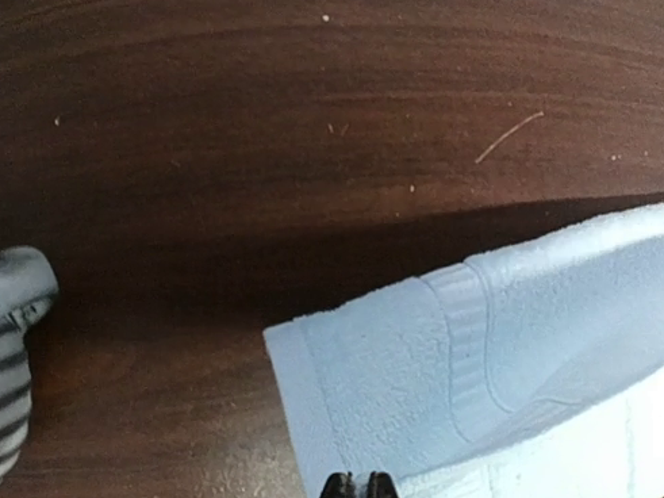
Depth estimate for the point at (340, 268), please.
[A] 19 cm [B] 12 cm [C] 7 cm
A
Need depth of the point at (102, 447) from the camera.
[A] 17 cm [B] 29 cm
A
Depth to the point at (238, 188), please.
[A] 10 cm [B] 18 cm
B
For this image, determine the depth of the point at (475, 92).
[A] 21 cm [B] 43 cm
A
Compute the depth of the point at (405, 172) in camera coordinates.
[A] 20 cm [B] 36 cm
A
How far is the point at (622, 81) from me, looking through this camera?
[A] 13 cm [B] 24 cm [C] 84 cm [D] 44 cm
B
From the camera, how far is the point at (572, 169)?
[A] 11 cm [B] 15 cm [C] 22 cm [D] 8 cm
C
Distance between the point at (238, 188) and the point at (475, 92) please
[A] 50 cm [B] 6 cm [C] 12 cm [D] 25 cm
C
